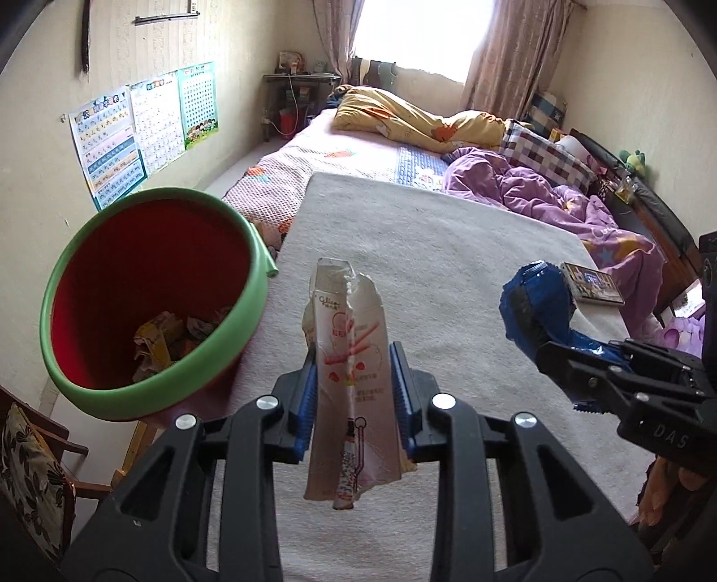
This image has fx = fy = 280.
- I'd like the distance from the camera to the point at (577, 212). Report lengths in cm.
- approx. 96.8 cm
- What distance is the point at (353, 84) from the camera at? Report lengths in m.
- approx. 2.226 m
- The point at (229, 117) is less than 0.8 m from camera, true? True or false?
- false
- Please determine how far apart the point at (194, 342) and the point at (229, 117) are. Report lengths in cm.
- approx. 212.7 cm
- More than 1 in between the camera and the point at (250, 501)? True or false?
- true
